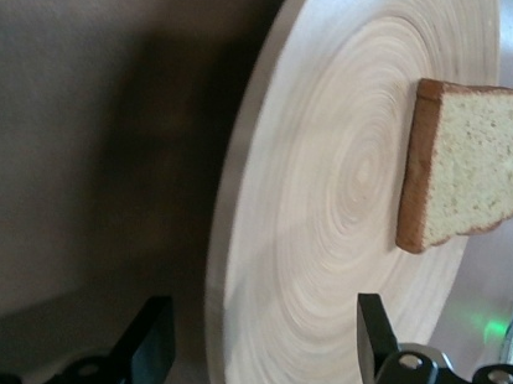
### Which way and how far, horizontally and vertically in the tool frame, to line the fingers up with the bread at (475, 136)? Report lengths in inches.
5.2 inches to the right, 1.8 inches up

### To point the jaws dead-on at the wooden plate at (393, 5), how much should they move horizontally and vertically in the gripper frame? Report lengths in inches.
2.3 inches to the right, 4.7 inches up

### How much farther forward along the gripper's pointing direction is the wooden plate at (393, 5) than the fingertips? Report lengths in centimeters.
8.9 centimeters

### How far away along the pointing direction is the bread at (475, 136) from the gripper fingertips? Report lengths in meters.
0.167 meters

